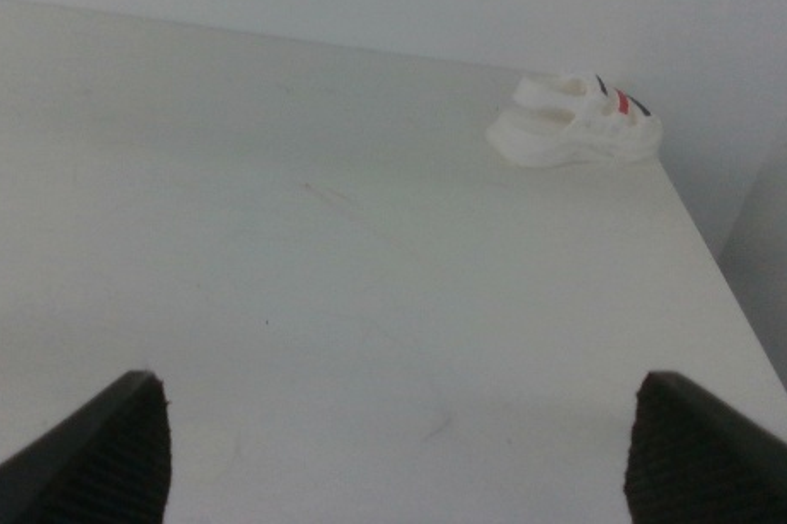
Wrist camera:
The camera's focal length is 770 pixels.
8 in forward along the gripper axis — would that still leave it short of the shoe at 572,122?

yep

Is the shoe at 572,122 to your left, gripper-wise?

nope

